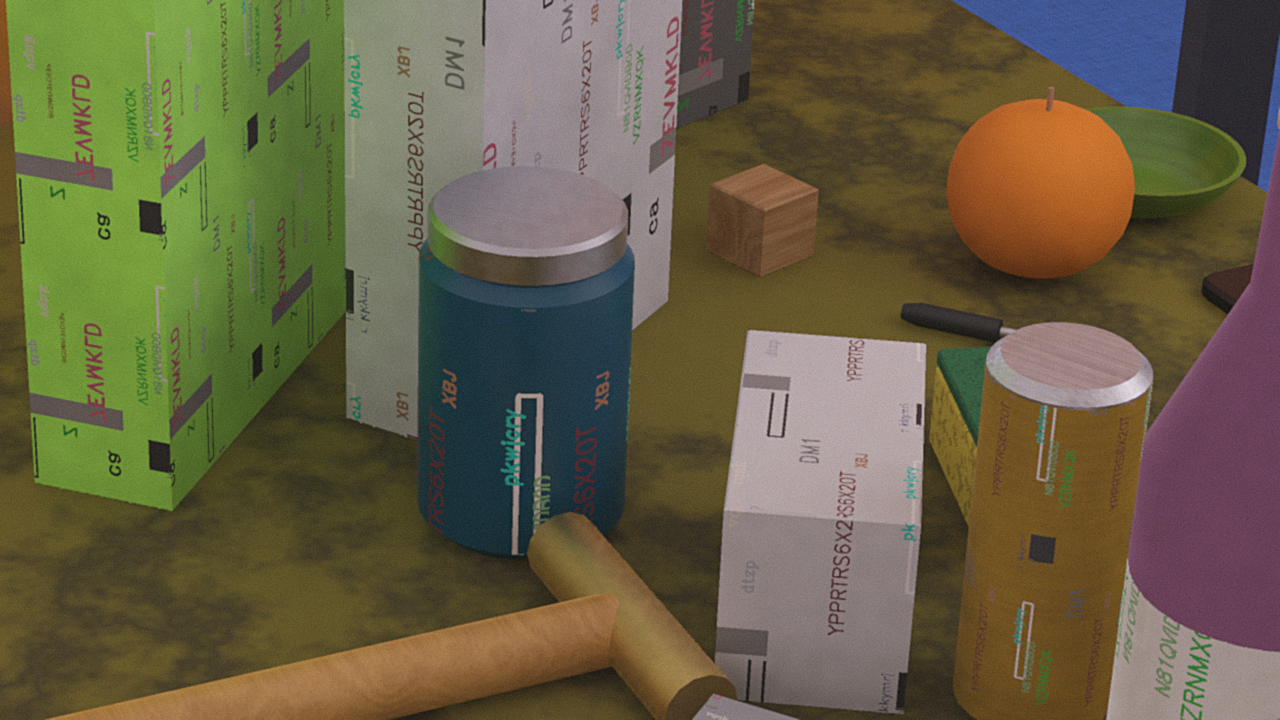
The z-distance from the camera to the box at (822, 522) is 104 cm.
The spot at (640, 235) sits 129 cm from the camera.
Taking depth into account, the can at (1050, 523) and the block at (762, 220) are 35 cm apart.
